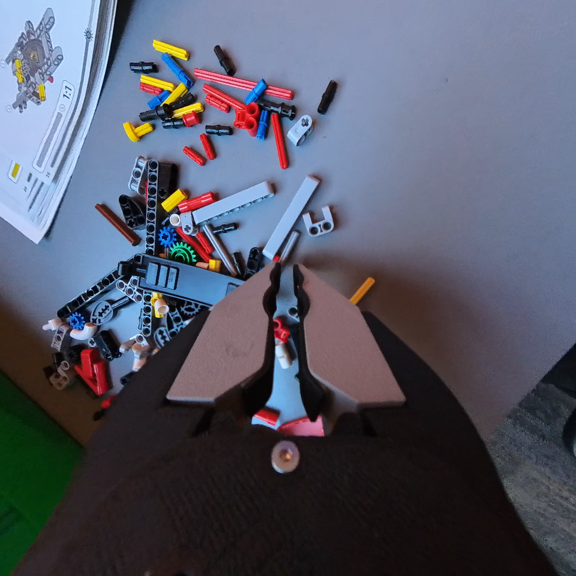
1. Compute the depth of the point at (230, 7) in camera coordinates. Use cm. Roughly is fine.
Approximately 14 cm
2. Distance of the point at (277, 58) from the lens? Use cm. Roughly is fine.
Approximately 14 cm
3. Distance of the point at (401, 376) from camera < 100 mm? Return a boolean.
True
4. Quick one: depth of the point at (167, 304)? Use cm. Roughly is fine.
Approximately 17 cm
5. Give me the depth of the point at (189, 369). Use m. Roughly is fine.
Approximately 0.07 m
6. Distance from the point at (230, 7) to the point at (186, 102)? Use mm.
Approximately 59 mm
